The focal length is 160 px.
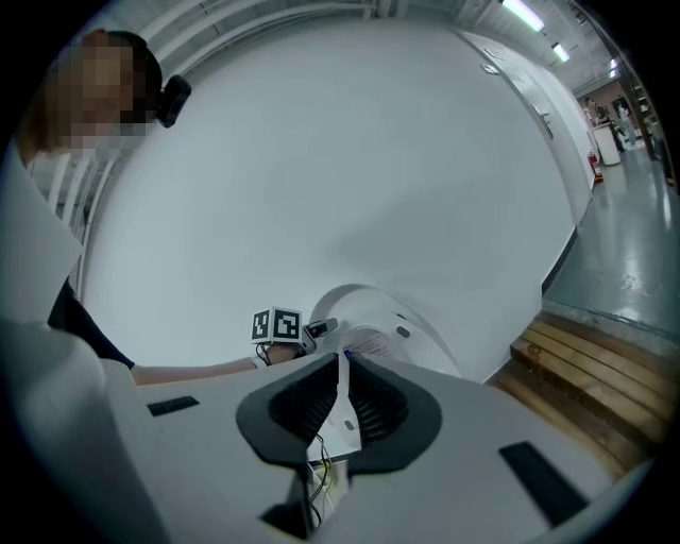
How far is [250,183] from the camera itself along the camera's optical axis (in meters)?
0.49

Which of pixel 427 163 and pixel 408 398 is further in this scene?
pixel 427 163

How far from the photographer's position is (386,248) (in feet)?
1.69

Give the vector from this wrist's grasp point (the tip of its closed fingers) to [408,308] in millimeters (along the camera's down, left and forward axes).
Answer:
(54, -203, 350)

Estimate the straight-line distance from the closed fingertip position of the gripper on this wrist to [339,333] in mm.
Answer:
398

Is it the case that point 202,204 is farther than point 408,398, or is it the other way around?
point 202,204

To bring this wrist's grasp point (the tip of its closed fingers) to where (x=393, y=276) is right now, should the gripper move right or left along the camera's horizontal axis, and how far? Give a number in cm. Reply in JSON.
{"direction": "right", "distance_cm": 17.6}

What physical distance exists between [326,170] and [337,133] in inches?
6.44

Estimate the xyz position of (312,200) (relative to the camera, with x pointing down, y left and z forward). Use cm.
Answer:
(-23.9, 9.8, 49.7)

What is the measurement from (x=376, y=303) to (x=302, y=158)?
0.55m

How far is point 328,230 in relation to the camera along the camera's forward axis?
1.660 feet

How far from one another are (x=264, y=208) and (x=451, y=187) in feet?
2.26

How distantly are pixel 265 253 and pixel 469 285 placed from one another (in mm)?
746

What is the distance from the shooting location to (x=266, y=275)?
50.9 cm

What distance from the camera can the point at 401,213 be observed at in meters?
0.51

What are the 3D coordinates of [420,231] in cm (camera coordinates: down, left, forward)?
(-14.4, -26.6, 51.4)

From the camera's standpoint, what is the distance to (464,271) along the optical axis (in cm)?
51.7

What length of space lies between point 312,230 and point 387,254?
255 mm

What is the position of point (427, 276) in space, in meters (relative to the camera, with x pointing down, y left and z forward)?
(0.014, -0.295, 0.523)

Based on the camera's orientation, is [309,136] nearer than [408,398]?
No

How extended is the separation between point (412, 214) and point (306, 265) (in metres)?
0.40

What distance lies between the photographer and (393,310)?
0.47 meters

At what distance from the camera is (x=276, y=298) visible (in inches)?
20.11

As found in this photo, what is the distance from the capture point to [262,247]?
1.655 feet

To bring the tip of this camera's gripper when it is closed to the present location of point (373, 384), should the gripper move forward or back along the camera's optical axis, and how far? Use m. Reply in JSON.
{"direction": "back", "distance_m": 0.033}
